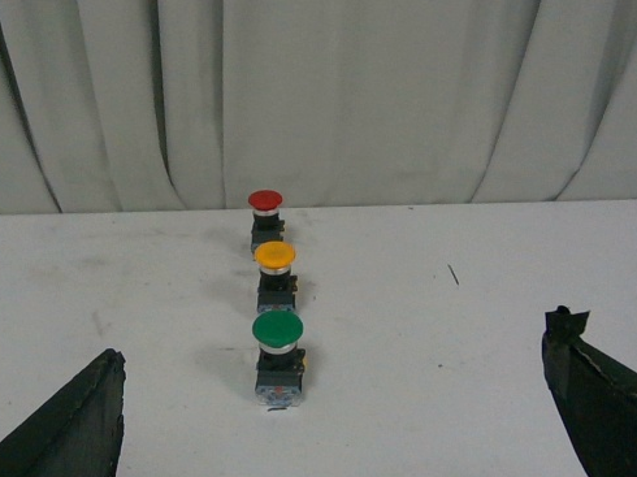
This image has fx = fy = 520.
Query: What width must the gripper clear to close on the cap at (276, 329)?
Result: 1.5in.
Query: Let me check the distance from the yellow button at (273, 255) to the cap at (276, 329).
Result: 3.9in.
Query: Can you tell how far the cap at (276, 329) is from the camera?
Result: 15.3in.
